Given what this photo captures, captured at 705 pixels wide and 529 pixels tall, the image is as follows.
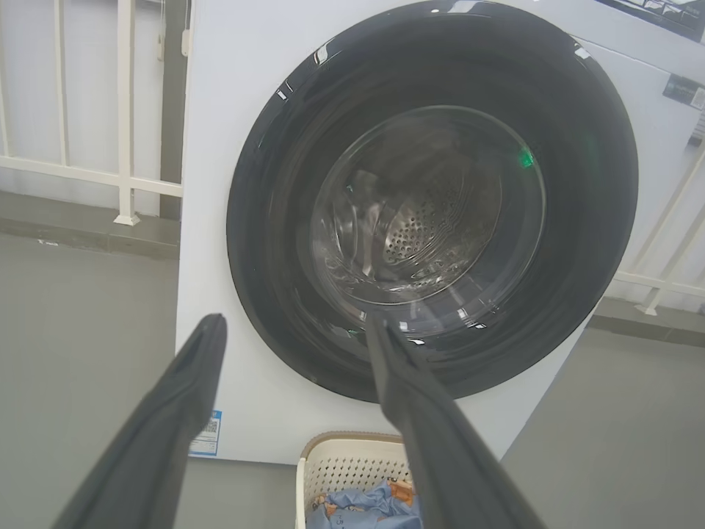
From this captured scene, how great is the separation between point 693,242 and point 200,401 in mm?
2087

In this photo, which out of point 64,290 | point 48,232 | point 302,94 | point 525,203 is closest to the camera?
point 302,94

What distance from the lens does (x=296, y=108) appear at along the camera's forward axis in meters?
0.37

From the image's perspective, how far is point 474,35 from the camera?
0.37 m

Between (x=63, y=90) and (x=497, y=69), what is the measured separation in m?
1.26

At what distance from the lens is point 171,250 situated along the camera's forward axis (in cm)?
120.4

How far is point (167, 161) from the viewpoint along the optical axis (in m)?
1.21

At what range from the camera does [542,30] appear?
37.6 cm

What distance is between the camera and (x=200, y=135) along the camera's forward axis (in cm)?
38.0

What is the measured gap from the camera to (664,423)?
3.571ft

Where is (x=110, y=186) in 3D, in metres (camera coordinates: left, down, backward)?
(0.906, -0.297, -1.262)

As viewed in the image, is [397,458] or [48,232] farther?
[48,232]

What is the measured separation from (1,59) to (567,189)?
1.52 meters

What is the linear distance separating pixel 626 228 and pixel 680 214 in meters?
1.50

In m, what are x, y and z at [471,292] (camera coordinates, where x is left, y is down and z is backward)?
(-0.172, 0.043, -0.553)

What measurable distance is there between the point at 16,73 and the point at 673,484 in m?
2.10

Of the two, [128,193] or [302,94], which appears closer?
[302,94]

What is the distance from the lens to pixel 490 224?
521 millimetres

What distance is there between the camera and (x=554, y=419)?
3.203 feet

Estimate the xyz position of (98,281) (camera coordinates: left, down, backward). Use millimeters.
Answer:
(763, 51, -998)

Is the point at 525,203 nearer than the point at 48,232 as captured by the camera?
Yes

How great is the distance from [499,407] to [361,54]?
1.859 ft

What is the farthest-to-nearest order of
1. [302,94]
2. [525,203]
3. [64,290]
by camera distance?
[64,290]
[525,203]
[302,94]
